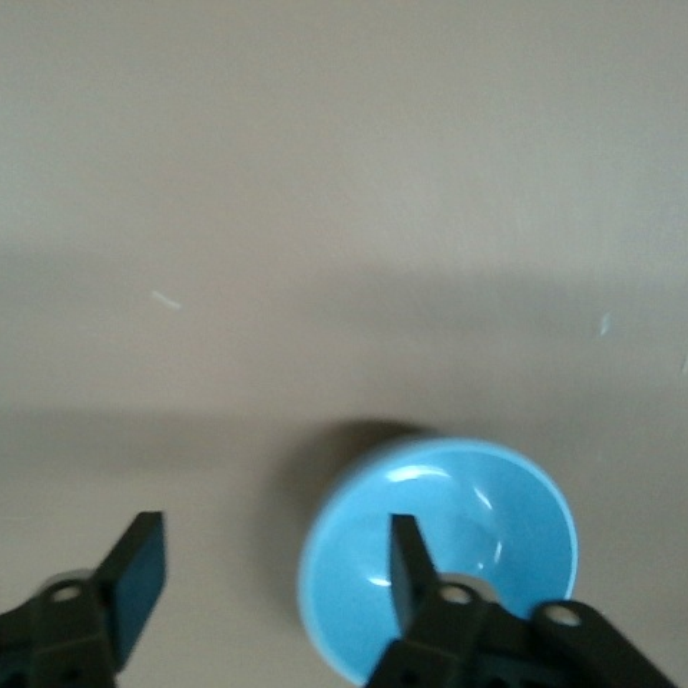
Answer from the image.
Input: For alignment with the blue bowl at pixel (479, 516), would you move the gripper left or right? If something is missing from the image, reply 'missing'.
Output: Right, I think.
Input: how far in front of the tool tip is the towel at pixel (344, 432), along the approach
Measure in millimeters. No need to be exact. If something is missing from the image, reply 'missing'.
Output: missing
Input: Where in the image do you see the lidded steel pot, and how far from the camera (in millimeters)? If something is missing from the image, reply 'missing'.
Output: missing
